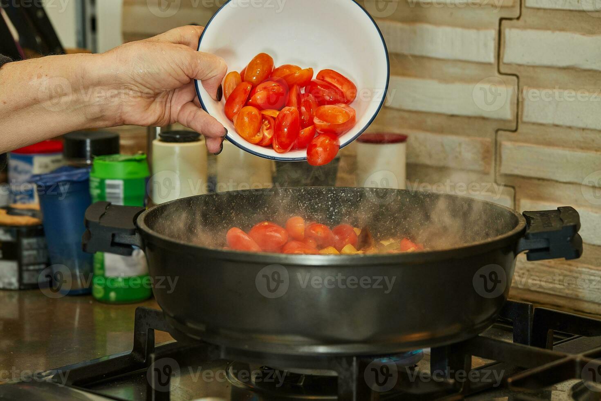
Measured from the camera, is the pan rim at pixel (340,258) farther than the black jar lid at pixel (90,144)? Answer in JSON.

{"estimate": false}

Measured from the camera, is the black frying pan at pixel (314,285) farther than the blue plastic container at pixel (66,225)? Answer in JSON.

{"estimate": false}

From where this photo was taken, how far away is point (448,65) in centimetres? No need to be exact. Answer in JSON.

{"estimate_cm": 104}

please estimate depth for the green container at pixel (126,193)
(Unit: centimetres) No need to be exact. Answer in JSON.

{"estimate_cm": 101}

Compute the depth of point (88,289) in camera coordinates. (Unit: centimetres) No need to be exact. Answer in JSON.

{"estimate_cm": 106}

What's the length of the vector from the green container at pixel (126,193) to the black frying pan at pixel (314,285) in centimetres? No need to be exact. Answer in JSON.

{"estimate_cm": 36}

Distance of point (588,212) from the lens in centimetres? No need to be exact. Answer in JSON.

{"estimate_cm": 96}

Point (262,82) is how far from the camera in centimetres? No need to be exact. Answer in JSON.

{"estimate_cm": 90}

